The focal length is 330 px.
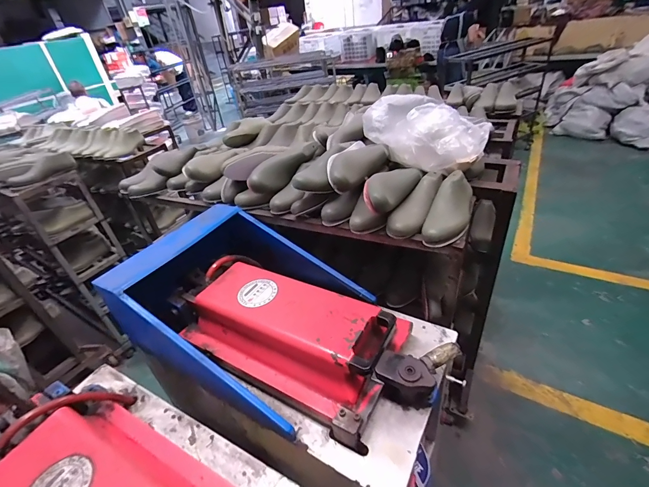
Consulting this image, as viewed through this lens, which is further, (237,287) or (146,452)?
(237,287)

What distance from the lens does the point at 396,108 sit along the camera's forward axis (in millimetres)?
937

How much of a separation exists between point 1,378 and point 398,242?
61.22 inches

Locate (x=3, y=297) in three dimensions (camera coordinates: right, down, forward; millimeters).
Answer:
(-1389, 234, 1444)

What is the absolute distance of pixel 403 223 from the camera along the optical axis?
78.9 cm

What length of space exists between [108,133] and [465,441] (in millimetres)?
2294

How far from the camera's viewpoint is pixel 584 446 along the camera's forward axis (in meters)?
1.358

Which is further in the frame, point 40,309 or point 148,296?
point 40,309

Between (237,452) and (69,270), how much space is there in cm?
142.2

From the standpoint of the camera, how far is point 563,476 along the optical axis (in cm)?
127.7

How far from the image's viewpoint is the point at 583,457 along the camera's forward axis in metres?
1.333

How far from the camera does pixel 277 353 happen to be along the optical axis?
0.718 meters

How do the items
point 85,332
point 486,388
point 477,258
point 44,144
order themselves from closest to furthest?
point 477,258
point 486,388
point 44,144
point 85,332

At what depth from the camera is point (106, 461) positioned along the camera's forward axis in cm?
52.4

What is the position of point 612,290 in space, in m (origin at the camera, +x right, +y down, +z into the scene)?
(1.825, 0.298, 2.118)

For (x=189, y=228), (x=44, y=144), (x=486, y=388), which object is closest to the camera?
(x=189, y=228)

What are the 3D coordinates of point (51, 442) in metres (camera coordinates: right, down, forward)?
(-0.459, 0.335, 0.561)

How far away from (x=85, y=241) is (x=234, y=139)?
1118 mm

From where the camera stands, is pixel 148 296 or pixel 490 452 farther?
pixel 490 452

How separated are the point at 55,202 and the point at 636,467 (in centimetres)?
270.5

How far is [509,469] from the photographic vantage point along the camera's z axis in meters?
1.308

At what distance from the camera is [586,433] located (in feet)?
4.577

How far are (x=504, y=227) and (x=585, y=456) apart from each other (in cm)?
110.5
